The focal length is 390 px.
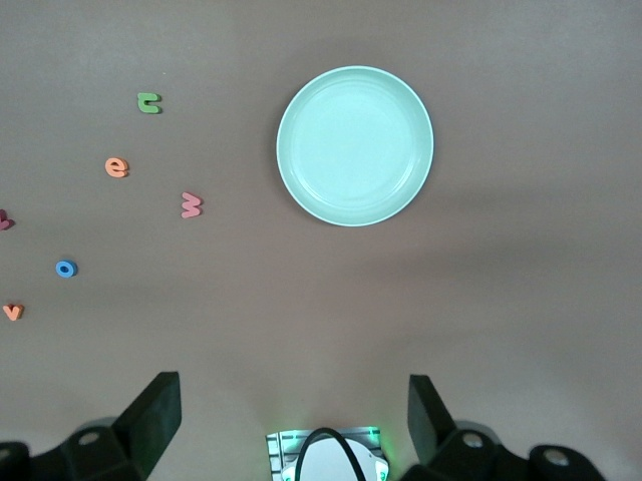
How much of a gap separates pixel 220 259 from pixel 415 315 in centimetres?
30.4

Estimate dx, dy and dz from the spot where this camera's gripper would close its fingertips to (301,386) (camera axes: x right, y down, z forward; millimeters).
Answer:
(-25, 176, 468)

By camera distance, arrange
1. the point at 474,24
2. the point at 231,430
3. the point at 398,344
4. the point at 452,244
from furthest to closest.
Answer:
the point at 231,430
the point at 398,344
the point at 452,244
the point at 474,24

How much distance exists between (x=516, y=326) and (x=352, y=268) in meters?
0.278

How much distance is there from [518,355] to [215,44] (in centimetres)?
63.1

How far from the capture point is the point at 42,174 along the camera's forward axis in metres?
0.511

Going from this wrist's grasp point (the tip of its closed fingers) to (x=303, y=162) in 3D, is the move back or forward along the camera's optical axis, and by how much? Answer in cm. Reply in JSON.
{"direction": "forward", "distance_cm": 34.3}

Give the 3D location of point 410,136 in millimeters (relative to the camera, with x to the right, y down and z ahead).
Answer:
(112, -135, 497)

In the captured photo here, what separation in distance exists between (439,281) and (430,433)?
478 mm

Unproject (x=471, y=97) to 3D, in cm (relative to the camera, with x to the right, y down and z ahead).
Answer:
(19.0, -18.5, 49.3)

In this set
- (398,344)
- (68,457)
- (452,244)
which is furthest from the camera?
(398,344)

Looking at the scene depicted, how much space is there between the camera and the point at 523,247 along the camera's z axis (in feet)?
1.838

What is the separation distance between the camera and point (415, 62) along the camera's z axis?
1.568 ft

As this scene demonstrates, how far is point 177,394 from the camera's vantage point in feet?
0.485

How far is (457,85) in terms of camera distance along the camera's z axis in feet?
1.600

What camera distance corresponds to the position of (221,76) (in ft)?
1.569

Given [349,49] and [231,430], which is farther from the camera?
[231,430]

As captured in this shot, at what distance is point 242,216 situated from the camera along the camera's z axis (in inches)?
21.15

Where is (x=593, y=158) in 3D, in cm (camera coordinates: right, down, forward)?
(36.6, -11.3, 52.1)

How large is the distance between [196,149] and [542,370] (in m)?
0.633

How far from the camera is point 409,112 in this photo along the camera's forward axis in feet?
1.587

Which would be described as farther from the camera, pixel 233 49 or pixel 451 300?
pixel 451 300

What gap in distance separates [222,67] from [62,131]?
224 mm

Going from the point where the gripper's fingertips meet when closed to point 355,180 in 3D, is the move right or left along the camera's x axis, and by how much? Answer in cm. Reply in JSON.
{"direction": "right", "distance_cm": 5.4}

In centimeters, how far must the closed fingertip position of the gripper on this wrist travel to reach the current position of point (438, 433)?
6.8

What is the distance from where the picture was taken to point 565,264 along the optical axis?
0.570 meters

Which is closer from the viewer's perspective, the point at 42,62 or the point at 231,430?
the point at 42,62
